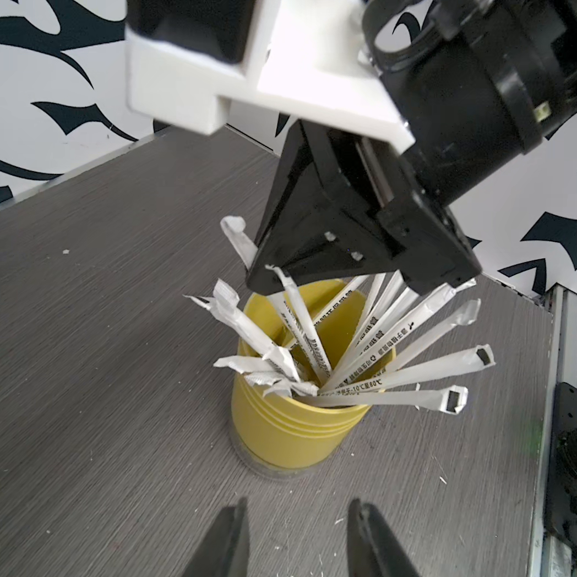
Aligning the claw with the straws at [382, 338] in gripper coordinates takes 64 millimetres to the right and 41 millimetres down.
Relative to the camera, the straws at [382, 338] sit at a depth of 259 millimetres.
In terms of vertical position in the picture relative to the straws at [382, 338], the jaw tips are further down.
